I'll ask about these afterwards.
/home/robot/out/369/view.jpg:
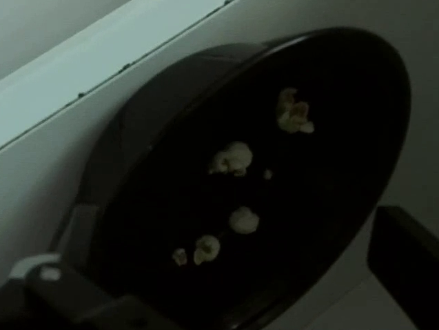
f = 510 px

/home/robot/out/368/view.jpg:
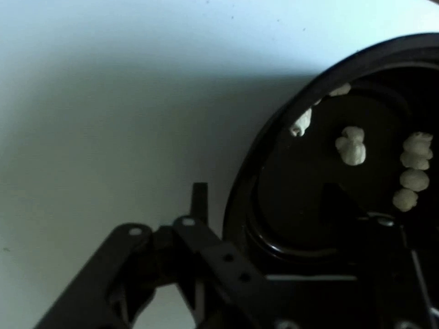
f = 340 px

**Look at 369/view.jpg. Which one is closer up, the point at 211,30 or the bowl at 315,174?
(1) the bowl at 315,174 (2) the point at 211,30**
(2)

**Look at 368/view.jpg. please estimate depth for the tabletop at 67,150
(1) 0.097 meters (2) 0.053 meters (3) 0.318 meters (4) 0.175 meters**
(4)

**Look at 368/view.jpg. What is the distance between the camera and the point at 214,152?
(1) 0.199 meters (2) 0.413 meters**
(1)

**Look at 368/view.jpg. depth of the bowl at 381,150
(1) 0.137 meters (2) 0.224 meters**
(2)

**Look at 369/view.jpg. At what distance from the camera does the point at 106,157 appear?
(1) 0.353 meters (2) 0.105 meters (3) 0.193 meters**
(3)

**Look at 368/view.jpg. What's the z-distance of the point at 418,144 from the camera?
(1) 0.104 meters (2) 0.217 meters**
(2)

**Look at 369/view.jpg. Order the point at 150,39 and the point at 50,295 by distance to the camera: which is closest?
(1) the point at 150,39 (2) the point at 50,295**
(2)

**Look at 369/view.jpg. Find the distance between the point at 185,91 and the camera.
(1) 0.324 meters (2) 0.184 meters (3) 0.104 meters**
(2)

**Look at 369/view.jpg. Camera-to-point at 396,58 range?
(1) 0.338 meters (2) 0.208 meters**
(2)

